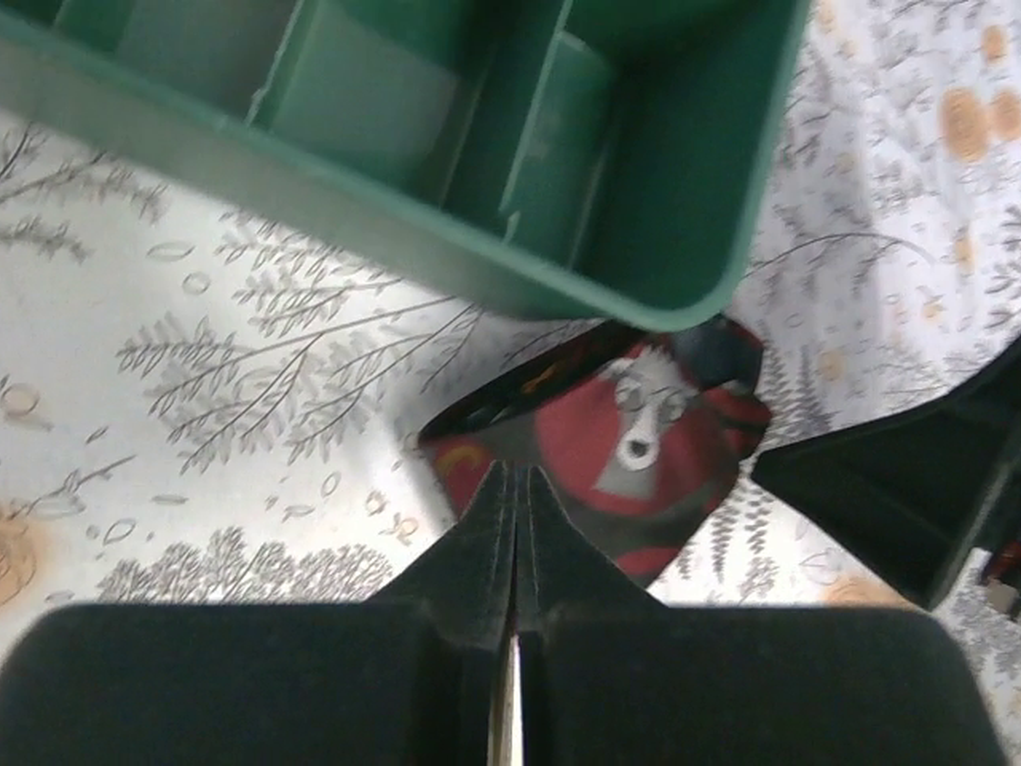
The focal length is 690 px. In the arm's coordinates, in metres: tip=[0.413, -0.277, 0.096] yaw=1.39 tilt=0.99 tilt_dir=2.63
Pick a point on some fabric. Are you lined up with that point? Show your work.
Fabric: at (153, 382)
Where the gripper would land if lowered straight down: (432, 460)
Gap right in the picture ≈ -0.075 m
Gap up in the picture ≈ 0.023 m
Picture right, in the arm's axes = (cos(yaw), sin(yaw)) = (cos(1.39), sin(1.39)) = (0.180, 0.984)
Picture up, in the arm's axes = (-sin(yaw), cos(yaw)) = (-0.984, 0.180)
Move = gap right × picture right + gap up × picture up = -0.075 × (0.180, 0.984) + 0.023 × (-0.984, 0.180) = (-0.036, -0.070) m
Target = tip + move = (0.413, -0.277) + (-0.036, -0.070) = (0.377, -0.347) m
Length of the move = √((-0.036)² + (-0.070)²) = 0.079 m
Lined up (within 0.02 m)? 0.079 ≥ 0.02, so no
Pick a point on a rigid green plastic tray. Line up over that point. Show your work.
Rigid green plastic tray: at (520, 144)
Where the gripper would land if lowered straight down: (432, 460)
Gap right in the picture ≈ 0.009 m
Gap up in the picture ≈ 0.083 m
Picture right, in the arm's axes = (cos(yaw), sin(yaw)) = (cos(1.39), sin(1.39)) = (0.180, 0.984)
Picture up, in the arm's axes = (-sin(yaw), cos(yaw)) = (-0.984, 0.180)
Move = gap right × picture right + gap up × picture up = 0.009 × (0.180, 0.984) + 0.083 × (-0.984, 0.180) = (-0.080, 0.024) m
Target = tip + move = (0.413, -0.277) + (-0.080, 0.024) = (0.333, -0.253) m
Length of the move = √((-0.080)² + 0.024²) = 0.084 m
Already lined up (within 0.02 m)? 0.084 ≥ 0.02, so no
